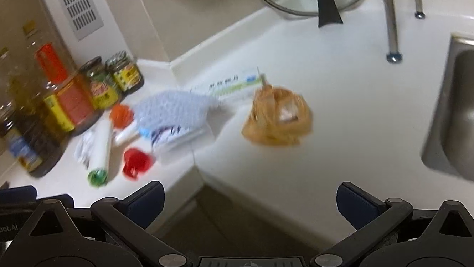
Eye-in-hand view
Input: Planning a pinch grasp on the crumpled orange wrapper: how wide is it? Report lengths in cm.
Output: 7.9
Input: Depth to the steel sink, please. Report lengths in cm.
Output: 27.3
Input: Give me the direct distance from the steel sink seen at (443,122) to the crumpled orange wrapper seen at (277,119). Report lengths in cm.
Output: 21.8
